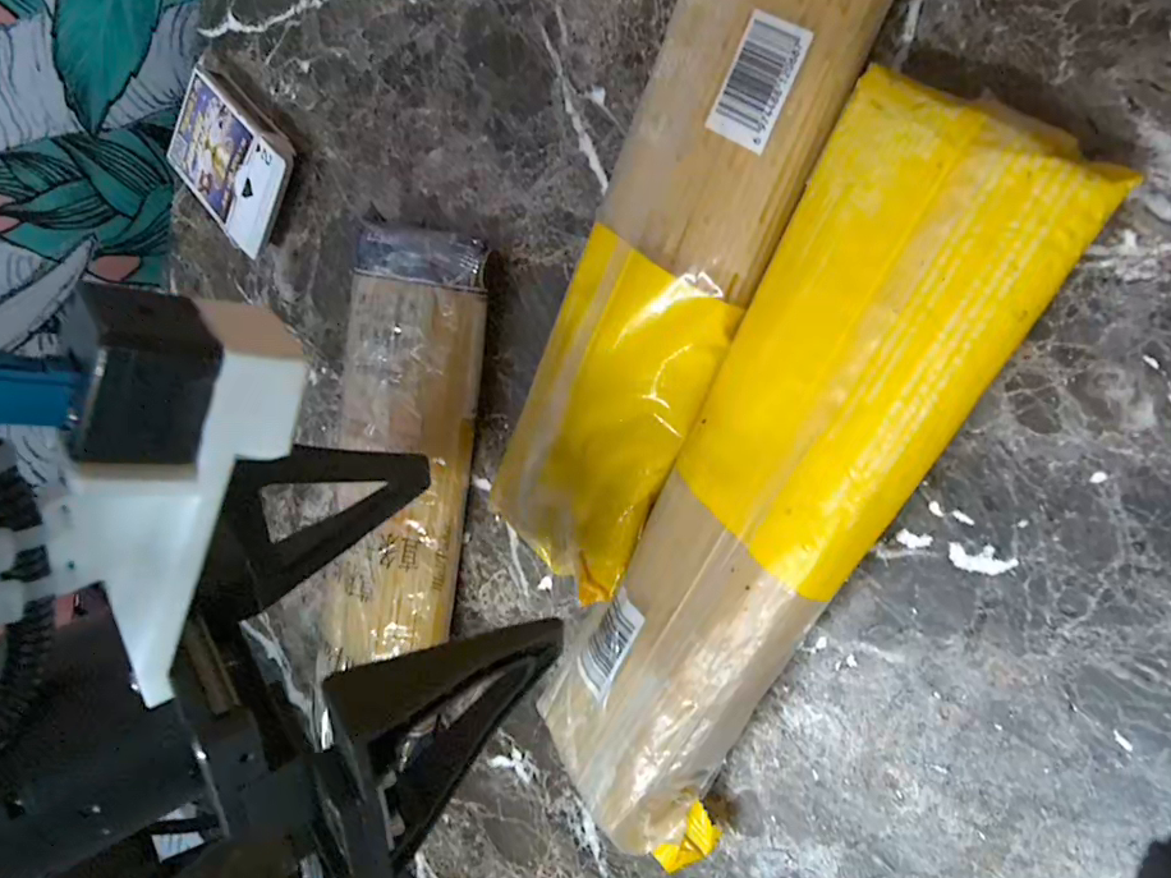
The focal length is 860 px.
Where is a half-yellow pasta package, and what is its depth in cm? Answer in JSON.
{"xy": [955, 207], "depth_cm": 24.7}
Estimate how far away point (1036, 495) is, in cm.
26.2
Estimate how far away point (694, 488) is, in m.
0.30
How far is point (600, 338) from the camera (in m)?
0.32
